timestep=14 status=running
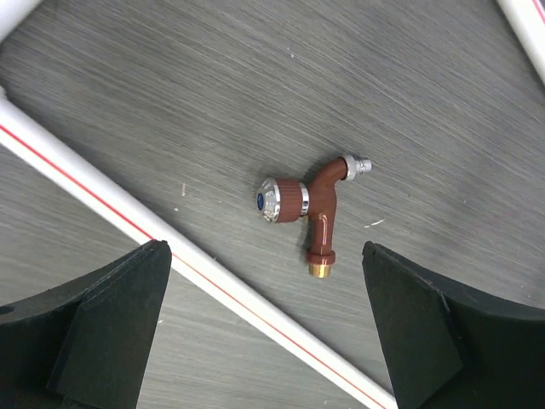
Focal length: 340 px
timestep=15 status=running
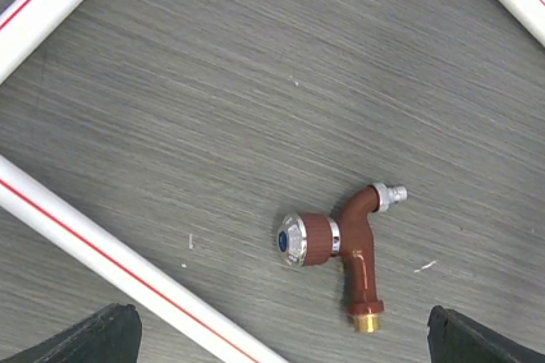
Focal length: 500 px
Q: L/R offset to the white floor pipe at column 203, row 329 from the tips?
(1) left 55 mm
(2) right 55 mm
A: (1) left 55 mm
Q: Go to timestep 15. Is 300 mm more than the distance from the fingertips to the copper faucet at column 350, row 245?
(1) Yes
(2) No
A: (1) Yes
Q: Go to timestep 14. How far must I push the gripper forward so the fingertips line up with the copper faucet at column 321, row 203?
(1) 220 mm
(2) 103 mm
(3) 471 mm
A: (2) 103 mm
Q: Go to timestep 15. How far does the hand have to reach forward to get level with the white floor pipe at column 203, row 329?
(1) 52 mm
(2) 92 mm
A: (2) 92 mm
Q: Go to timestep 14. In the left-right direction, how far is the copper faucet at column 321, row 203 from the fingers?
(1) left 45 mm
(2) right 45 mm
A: (2) right 45 mm
